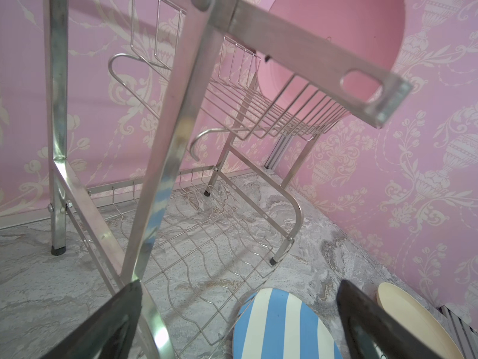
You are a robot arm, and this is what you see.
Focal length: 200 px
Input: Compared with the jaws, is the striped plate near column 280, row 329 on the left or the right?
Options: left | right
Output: right
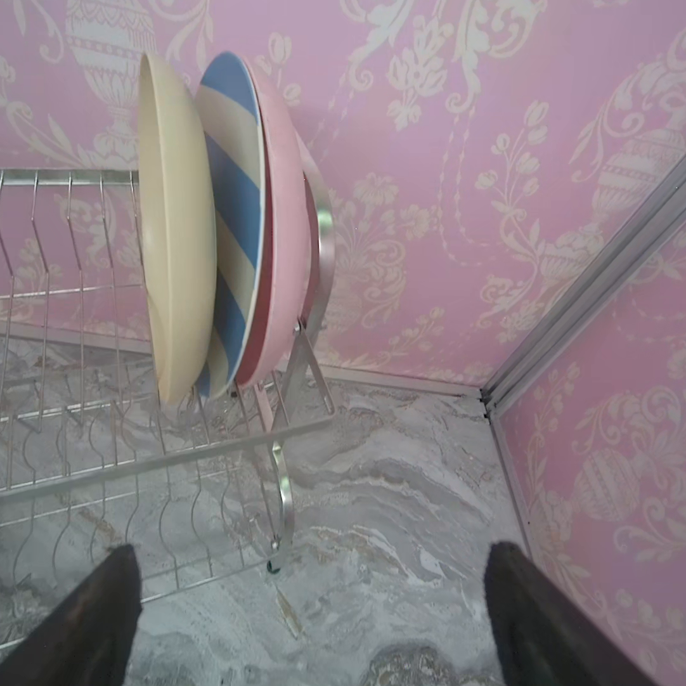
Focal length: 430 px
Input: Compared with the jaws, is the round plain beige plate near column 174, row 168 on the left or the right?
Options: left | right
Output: left
